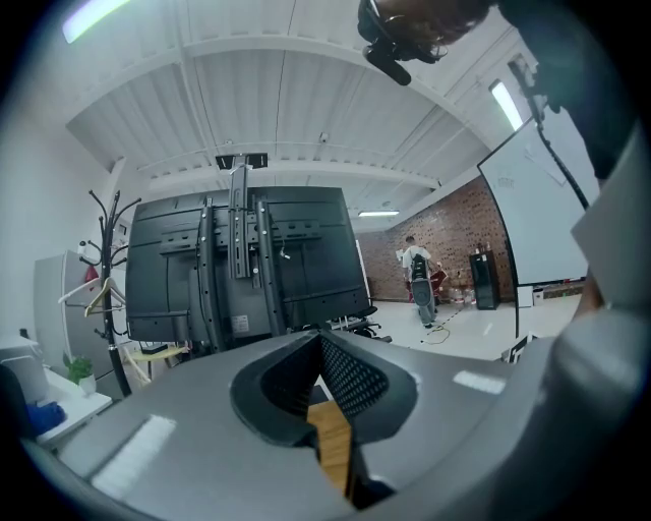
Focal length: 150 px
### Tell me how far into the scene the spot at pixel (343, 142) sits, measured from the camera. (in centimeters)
About 162.4 cm from the camera.

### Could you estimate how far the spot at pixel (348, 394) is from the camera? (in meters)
Maybe 0.073 m.

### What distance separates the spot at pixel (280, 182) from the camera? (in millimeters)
The camera is 2060 mm from the spot at pixel (280, 182).

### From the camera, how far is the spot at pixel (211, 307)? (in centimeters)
About 38.3 cm from the camera.

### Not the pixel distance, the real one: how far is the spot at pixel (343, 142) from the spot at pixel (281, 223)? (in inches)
Around 67.9 in, point to point.

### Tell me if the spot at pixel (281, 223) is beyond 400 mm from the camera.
Yes

